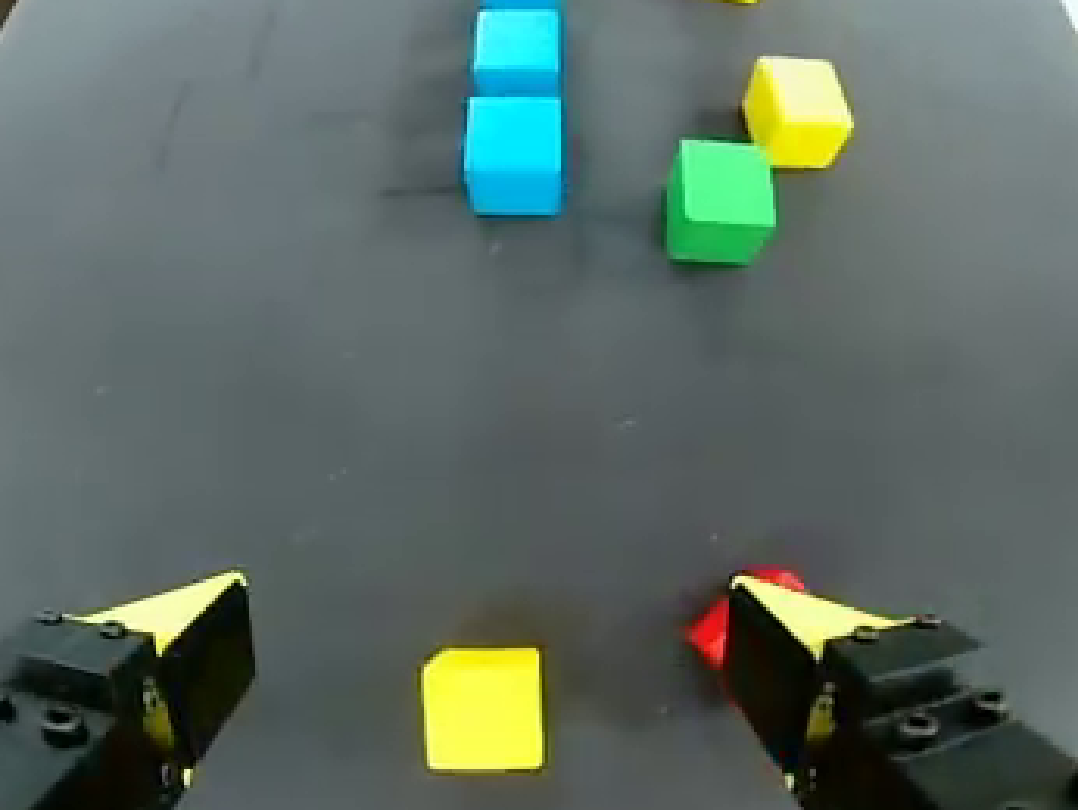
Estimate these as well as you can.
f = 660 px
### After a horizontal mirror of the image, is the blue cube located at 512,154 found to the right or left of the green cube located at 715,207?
right

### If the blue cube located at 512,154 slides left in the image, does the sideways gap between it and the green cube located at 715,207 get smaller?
no

